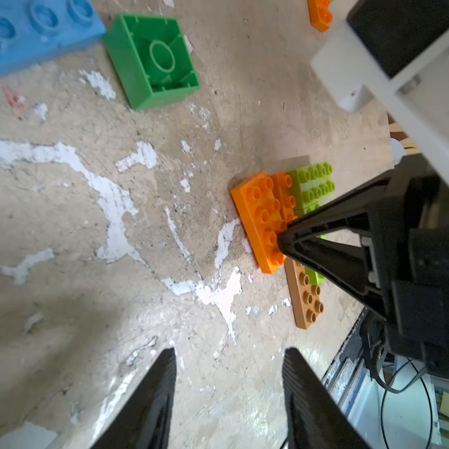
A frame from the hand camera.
Comparing the upside-down dark green square @ (155,62) with the tan-brown brick @ (308,307), the object at greater depth is the tan-brown brick.
At full length, the orange brick @ (259,217) measures close to 64 mm.
The camera depth at the orange brick @ (259,217) is 173 mm.
